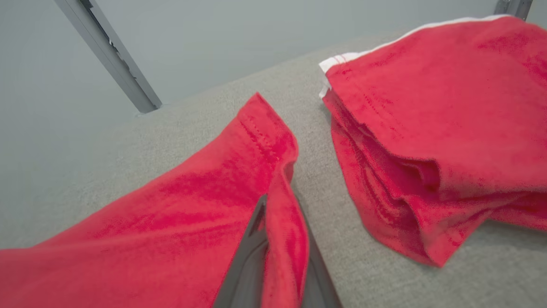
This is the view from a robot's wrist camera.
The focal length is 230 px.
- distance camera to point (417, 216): 9 cm
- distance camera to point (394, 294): 9 cm
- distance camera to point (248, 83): 28 cm
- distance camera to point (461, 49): 14 cm
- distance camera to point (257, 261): 7 cm
